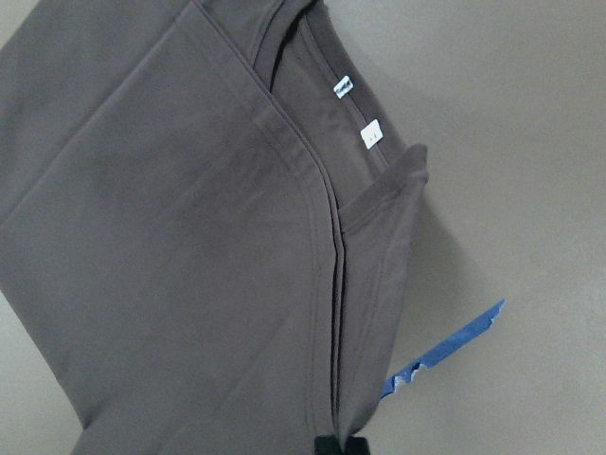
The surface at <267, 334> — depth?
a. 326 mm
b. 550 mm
a. 326 mm

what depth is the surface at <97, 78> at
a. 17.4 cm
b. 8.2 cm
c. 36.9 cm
c. 36.9 cm

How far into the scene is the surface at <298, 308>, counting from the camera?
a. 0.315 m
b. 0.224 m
a. 0.315 m

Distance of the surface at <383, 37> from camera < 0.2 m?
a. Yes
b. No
b. No

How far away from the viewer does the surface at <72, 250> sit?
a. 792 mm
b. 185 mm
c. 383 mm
c. 383 mm

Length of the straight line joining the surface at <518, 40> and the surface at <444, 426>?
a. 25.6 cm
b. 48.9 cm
a. 25.6 cm

